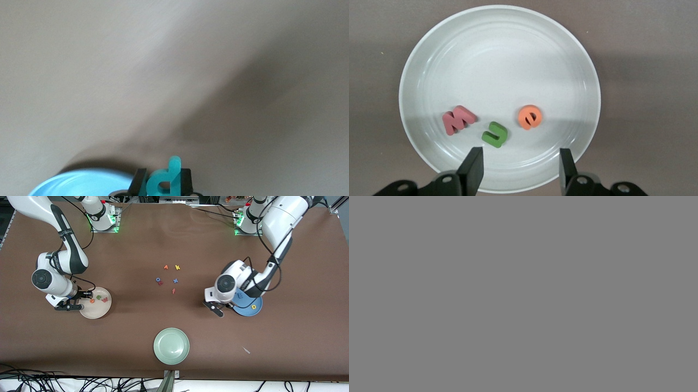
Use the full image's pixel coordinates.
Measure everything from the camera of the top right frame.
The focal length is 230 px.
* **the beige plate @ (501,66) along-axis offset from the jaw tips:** 8 cm
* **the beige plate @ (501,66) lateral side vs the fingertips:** left
